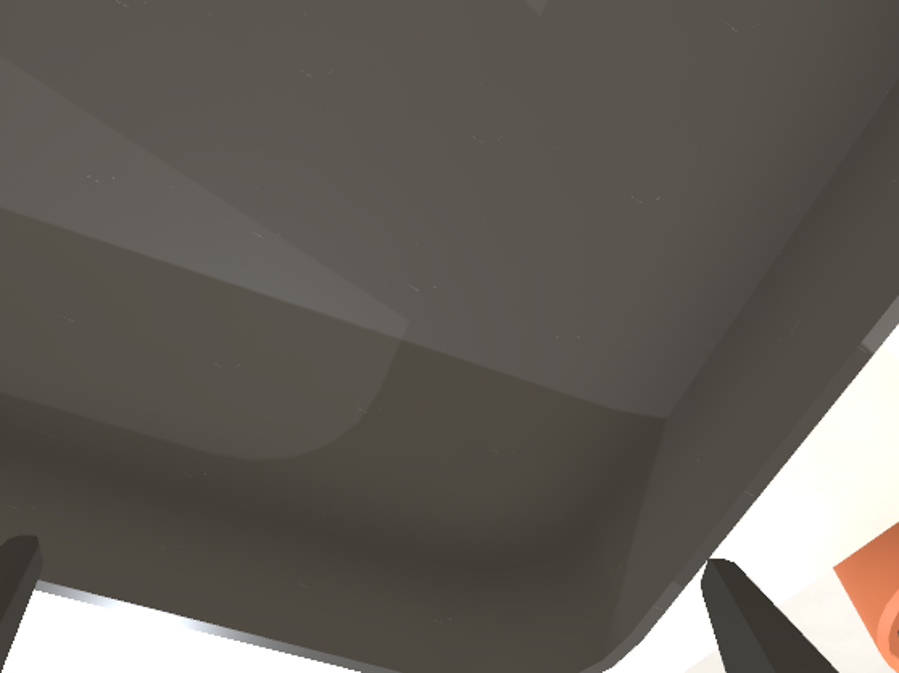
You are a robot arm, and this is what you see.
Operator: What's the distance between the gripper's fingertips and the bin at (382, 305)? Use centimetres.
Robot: 14.5 cm
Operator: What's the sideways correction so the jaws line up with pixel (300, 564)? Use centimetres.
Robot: 3.2 cm left
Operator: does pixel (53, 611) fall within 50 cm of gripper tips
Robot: yes
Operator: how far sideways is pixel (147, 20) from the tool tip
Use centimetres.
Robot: 6.3 cm left
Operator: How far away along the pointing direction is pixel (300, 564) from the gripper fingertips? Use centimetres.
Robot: 12.4 cm
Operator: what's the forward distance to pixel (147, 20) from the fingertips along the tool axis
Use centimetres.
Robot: 14.2 cm
